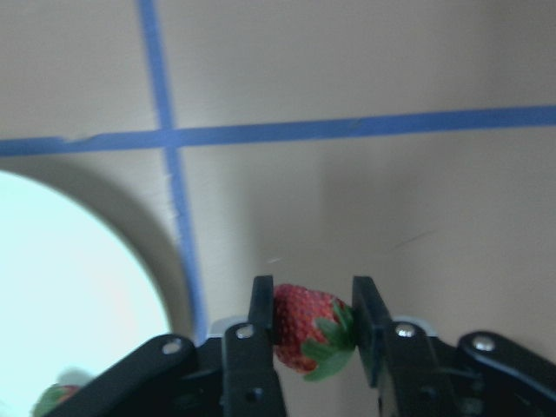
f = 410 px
> Estimate the distance from the camera to pixel (429, 241). [mm]
208 mm
> What depth would a depth sensor at the camera report for pixel (506, 29) (mm)?
181 mm
> camera to pixel (148, 67) distance pls
[mm]
194 mm
